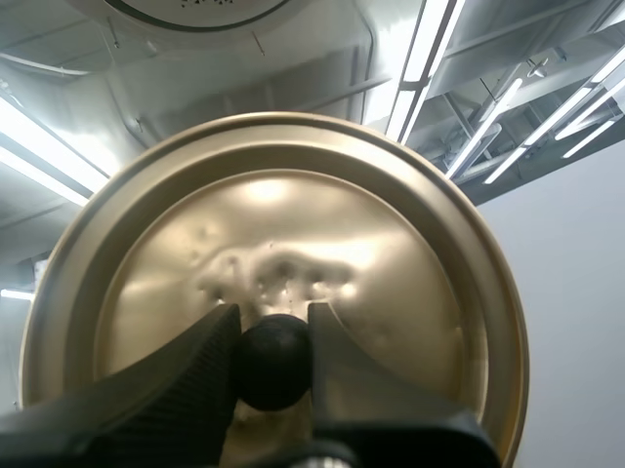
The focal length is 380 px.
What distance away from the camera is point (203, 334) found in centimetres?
9.7

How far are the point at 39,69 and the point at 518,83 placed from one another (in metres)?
3.42

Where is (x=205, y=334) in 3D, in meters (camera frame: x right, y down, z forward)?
(-0.029, 0.026, 0.097)

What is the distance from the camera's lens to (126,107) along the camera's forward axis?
1851 mm

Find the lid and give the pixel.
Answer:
(294, 215)

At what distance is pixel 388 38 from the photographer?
6.738 feet

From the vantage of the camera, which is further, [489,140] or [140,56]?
[489,140]

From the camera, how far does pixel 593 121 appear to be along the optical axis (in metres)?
4.69

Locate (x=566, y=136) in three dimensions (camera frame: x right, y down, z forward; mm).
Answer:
(3481, -1353, 5290)

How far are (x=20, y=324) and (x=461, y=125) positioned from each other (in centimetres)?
492.8

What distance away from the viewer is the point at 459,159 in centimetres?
465.9

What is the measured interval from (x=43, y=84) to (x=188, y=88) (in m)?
0.69

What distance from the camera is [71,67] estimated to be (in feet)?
7.36

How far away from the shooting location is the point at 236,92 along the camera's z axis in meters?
1.99

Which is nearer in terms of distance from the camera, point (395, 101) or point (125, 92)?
point (125, 92)

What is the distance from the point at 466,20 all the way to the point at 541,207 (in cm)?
206.6

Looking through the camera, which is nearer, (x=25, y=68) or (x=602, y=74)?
(x=25, y=68)

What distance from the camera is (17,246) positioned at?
2.39 meters
